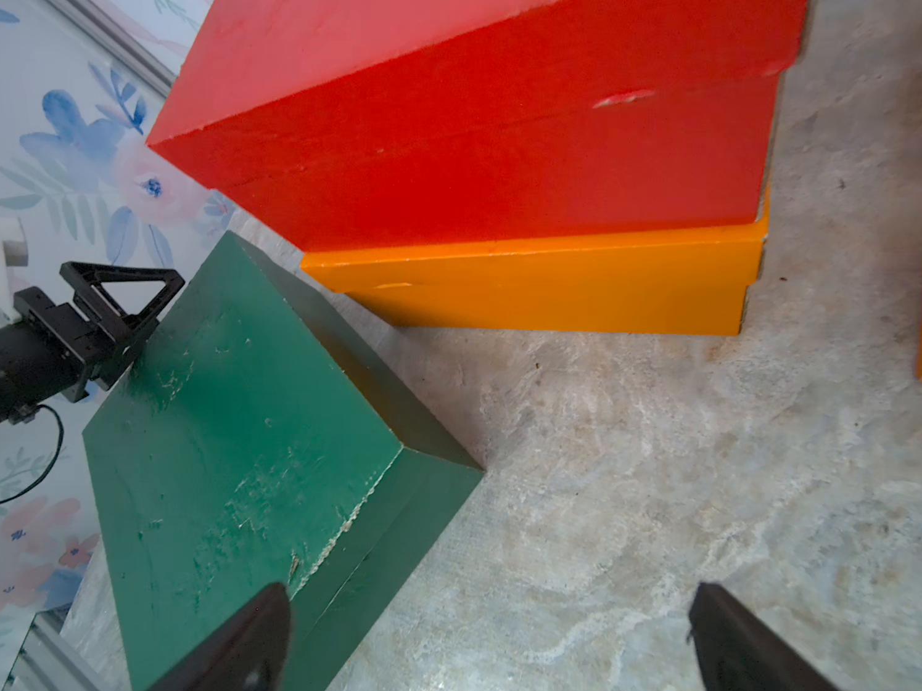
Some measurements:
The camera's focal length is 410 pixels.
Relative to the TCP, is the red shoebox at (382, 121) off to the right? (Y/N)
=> N
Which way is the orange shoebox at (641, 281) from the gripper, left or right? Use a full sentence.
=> To center on the orange shoebox at (641, 281), the arm must translate right.
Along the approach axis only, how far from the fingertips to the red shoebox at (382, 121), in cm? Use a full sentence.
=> For the fingertips to be even with the red shoebox at (382, 121), the arm must advance 15.7 centimeters.
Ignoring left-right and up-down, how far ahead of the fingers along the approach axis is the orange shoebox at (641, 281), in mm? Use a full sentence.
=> The approach-axis offset between the TCP and the orange shoebox at (641, 281) is 191 millimeters.
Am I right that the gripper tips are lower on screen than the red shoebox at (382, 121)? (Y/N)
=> Y.
